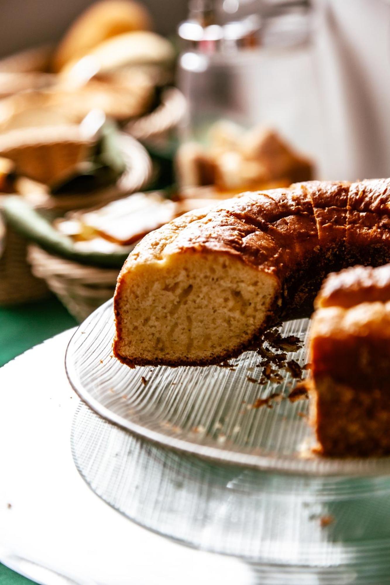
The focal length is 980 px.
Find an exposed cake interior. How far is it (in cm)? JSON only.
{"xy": [190, 308], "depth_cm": 50.7}
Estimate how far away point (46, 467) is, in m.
0.47
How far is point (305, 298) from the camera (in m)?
0.54
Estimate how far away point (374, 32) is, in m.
0.73
